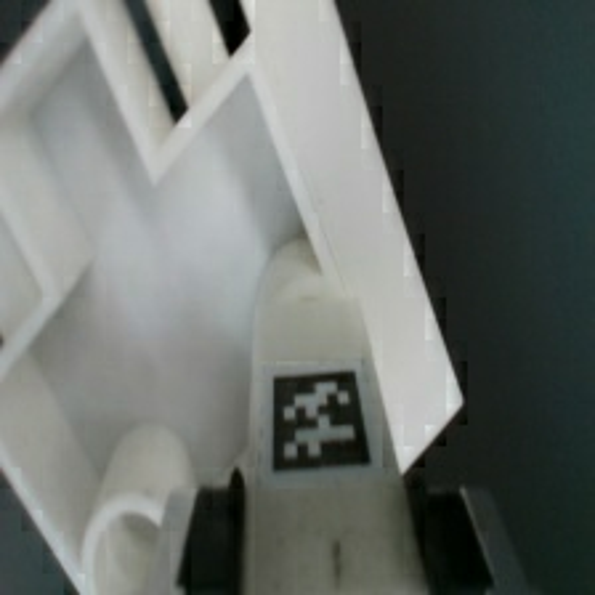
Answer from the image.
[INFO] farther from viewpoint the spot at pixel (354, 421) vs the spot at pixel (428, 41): the spot at pixel (428, 41)
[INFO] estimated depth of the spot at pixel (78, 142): 13.8 centimetres
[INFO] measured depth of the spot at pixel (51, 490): 13.7 centimetres
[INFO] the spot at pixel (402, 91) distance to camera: 14.9 centimetres
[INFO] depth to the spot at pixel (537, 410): 17.8 centimetres
